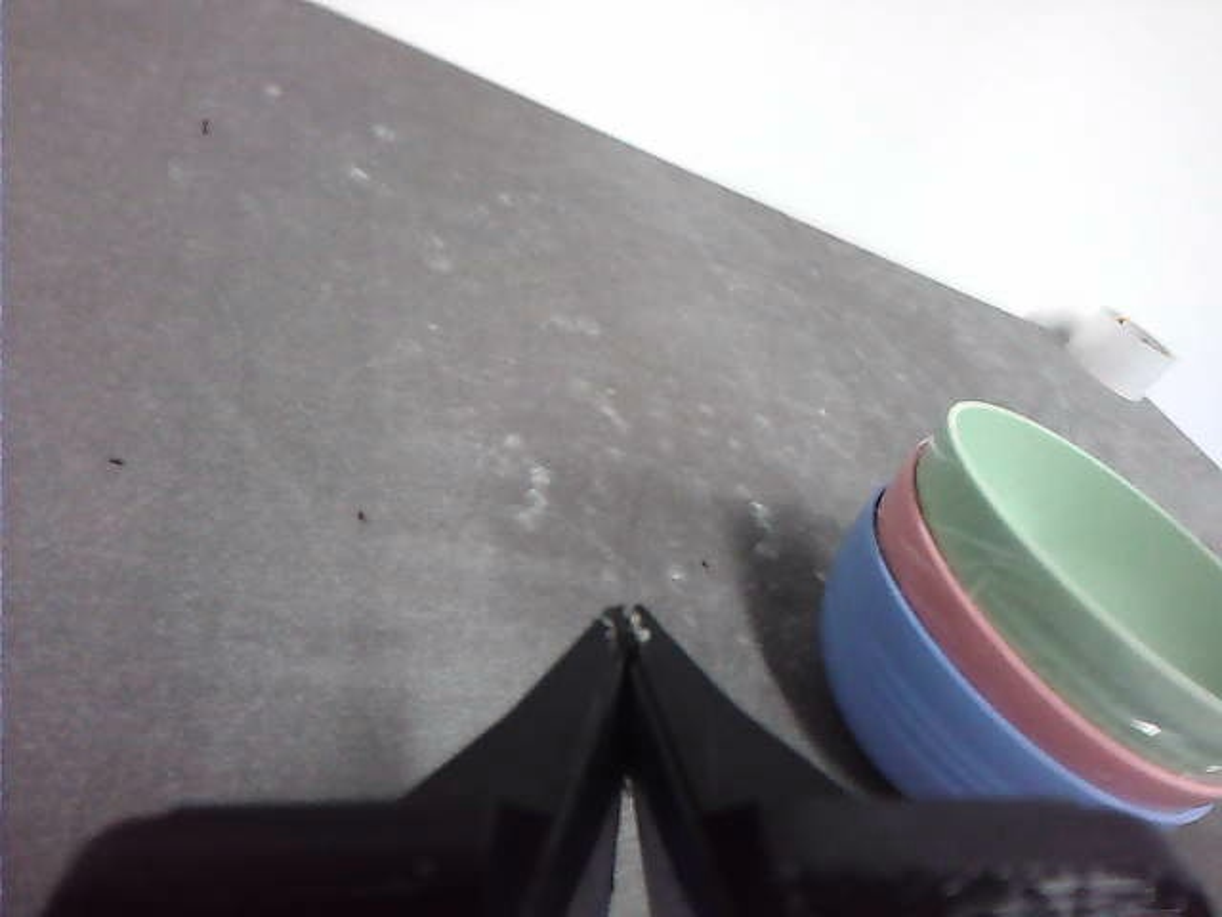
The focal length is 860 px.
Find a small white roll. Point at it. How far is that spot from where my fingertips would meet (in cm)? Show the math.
Where the fingertips would meet: at (625, 635), depth ≈ 13.3 cm
Small white roll: at (1125, 348), depth ≈ 103.8 cm
Ahead = object depth - fingertip depth = 103.8 - 13.3 = 90.5 cm
Right of the fingertips ≈ 59.5 cm
Down from the fingertips ≈ -15.9 cm
Straight-line distance = √(ahead² + right² + down²) = √(90.5² + 59.5² + (-15.9)²) = 109.5 cm
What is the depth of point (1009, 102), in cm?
87.8
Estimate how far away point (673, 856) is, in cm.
8.8
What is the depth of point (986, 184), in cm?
94.3
